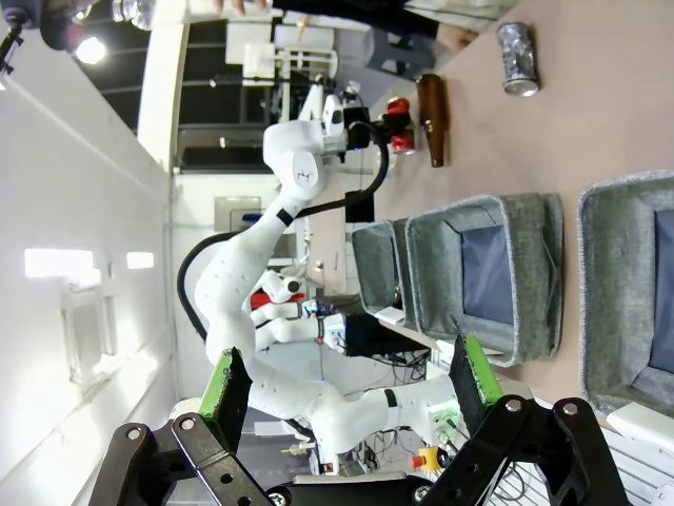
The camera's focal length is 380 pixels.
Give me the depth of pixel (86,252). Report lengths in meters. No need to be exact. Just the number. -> 2.5
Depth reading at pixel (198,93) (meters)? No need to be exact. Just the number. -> 5.4
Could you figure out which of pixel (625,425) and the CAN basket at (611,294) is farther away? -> CAN basket at (611,294)
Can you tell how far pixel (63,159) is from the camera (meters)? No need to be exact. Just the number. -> 2.1
